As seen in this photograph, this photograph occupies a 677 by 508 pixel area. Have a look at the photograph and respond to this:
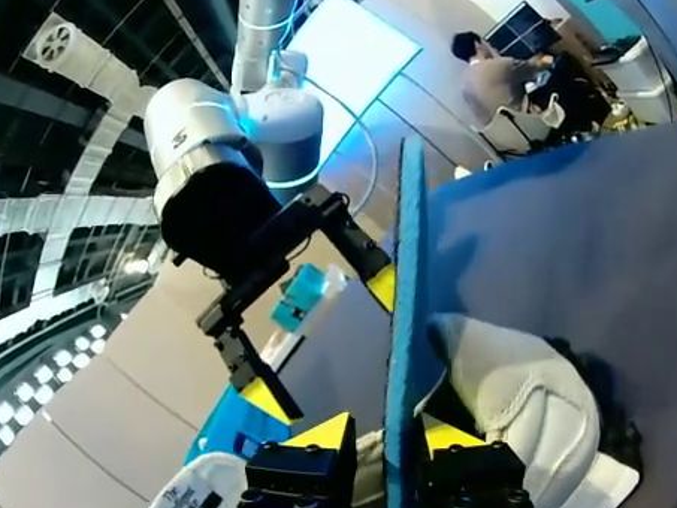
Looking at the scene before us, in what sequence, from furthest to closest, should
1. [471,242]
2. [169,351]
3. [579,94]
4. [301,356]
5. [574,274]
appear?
[169,351]
[579,94]
[301,356]
[471,242]
[574,274]

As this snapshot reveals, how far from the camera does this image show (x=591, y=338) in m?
0.153

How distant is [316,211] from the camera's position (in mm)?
201

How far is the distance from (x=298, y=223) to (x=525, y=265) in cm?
22.3

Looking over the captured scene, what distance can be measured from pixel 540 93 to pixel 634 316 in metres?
2.001

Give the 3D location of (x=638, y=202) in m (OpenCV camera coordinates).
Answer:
(0.245, -0.055, 0.173)

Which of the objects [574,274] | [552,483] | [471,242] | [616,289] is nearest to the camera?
[552,483]

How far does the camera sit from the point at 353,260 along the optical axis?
190mm

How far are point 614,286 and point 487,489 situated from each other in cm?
19.1

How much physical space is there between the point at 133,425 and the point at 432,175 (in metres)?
2.899

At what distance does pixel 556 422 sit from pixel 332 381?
484 mm

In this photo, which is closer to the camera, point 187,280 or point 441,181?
point 441,181

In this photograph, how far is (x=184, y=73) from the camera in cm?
404.7

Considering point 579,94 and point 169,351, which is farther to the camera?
point 169,351

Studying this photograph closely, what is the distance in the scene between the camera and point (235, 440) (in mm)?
410

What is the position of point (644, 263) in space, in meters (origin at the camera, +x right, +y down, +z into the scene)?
(0.207, -0.002, 0.141)

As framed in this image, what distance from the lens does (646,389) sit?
0.309ft

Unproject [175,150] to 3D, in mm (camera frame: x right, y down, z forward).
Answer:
(-140, -91, 234)

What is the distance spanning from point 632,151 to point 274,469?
38.6cm

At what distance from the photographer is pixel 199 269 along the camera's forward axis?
98.59 inches

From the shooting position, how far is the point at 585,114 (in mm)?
1544

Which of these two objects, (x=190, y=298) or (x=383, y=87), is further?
(x=190, y=298)

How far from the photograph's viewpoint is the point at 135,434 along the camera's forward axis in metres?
1.746
